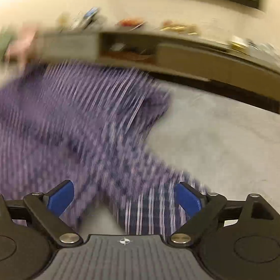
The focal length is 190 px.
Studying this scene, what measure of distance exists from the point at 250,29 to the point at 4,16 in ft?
9.02

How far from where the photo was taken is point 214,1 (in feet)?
3.79

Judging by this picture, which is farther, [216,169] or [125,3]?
[125,3]

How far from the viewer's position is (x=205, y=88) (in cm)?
139.0

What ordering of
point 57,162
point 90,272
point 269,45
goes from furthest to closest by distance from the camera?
point 269,45 > point 57,162 > point 90,272

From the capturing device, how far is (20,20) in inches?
61.89

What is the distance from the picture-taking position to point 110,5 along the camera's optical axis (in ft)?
4.54

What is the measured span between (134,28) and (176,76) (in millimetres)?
533

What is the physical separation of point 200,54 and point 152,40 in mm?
421

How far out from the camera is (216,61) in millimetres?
1192

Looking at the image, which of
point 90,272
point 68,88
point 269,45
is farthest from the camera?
point 269,45

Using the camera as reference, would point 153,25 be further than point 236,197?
Yes

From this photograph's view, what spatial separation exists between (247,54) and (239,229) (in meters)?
1.63

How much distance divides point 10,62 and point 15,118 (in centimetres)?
212.0

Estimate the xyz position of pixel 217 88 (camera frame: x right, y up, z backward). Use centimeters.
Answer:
(61.3, 39.7, -136.4)

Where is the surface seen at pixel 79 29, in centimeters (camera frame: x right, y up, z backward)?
(-47.9, 91.7, -130.6)

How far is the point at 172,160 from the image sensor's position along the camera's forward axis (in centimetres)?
30.1

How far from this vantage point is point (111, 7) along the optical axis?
140.0 centimetres

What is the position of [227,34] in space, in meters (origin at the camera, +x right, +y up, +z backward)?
(0.744, 0.865, -1.272)

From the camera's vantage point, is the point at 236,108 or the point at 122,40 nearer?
the point at 236,108

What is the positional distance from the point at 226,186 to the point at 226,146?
0.10 metres

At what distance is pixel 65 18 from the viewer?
1524 mm

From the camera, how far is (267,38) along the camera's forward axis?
118.7 centimetres
